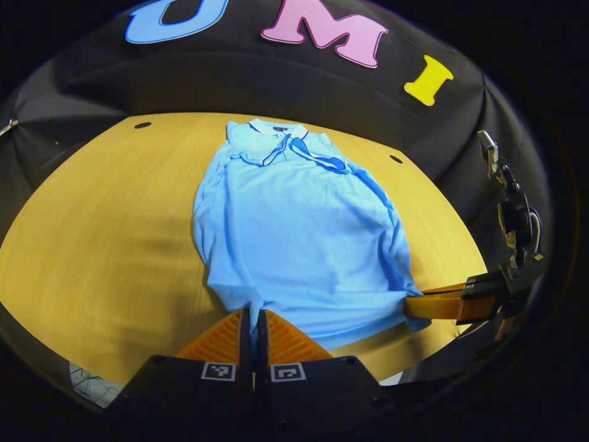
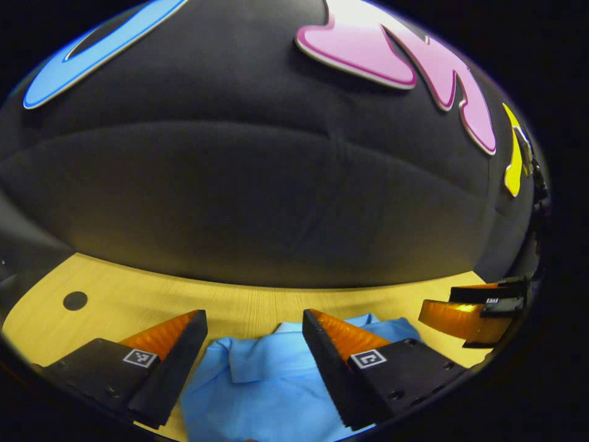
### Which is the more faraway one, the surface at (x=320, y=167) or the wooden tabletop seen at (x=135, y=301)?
wooden tabletop seen at (x=135, y=301)

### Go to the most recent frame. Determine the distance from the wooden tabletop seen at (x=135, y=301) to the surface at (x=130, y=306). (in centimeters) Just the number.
1.4

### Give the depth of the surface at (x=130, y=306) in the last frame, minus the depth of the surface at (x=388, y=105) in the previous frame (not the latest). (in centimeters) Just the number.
-33.3

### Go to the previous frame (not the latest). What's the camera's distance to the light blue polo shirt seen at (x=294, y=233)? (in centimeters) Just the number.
24.8

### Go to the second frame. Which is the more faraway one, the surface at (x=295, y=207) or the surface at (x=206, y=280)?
surface at (x=206, y=280)

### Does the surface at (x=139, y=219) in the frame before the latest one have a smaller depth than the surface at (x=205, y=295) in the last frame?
yes

